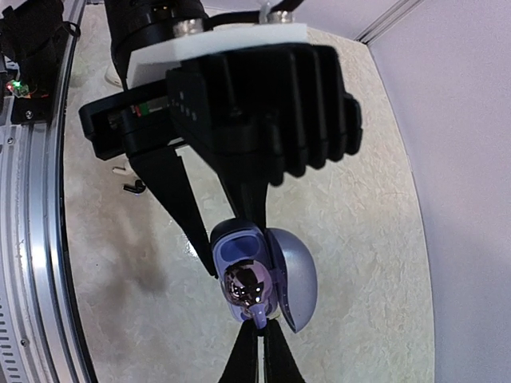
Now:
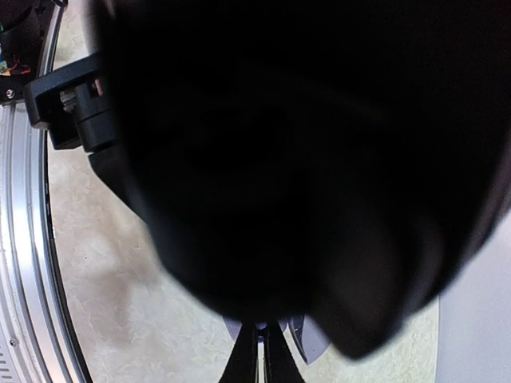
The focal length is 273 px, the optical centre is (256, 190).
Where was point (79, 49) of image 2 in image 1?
[92, 77]
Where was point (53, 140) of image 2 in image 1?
[95, 150]
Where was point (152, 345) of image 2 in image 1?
[155, 347]
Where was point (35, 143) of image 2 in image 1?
[52, 160]
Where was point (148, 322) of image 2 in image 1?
[153, 326]
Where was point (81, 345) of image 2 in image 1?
[89, 347]
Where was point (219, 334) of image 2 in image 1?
[218, 338]
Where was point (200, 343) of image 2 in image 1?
[200, 347]
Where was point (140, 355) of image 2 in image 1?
[145, 357]
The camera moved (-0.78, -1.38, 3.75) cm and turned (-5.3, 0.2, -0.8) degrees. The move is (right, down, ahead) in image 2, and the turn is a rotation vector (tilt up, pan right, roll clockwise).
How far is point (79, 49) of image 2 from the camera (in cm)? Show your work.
Match in image 1: (92, 77)
Lens distortion: too large to triangulate
Depth by eye ≈ 28.6 cm
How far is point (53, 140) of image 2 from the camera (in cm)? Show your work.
Match in image 1: (95, 150)
Lens distortion: too large to triangulate
Depth by eye ≈ 7.6 cm
